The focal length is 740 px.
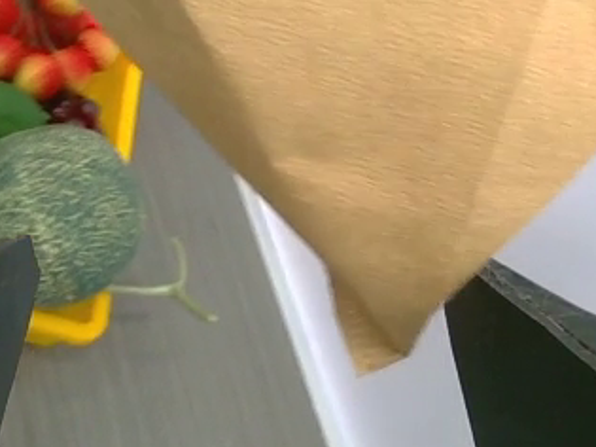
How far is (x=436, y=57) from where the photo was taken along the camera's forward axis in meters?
0.099

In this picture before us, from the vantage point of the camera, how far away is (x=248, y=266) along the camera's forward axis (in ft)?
2.346

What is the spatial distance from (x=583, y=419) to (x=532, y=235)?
19.83 inches

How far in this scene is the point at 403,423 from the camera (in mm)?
659

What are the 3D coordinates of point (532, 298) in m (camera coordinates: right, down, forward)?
(0.035, 0.011, 0.114)

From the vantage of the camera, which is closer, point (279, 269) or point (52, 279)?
point (52, 279)

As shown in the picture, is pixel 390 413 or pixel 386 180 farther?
pixel 390 413

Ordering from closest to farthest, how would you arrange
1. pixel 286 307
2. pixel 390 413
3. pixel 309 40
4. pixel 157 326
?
1. pixel 309 40
2. pixel 157 326
3. pixel 390 413
4. pixel 286 307

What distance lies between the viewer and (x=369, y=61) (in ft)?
0.325

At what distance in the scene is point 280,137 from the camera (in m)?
0.104

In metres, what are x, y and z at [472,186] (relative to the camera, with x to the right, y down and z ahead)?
(0.025, -0.005, 0.107)

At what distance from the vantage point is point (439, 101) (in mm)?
102

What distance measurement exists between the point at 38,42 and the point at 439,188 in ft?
1.748

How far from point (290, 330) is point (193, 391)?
13.4cm

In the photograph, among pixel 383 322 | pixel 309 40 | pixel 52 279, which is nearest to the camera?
pixel 309 40

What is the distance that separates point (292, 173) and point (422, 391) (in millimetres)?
568

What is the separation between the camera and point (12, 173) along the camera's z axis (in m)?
0.431

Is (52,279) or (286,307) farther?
(286,307)

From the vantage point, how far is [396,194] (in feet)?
0.355

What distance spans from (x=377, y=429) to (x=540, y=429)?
1.949ft

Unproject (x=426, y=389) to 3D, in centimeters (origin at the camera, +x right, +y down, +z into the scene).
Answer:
(10.7, 13.8, 64.2)

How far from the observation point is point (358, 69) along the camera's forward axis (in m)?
0.099

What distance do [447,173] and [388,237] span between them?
1.3cm
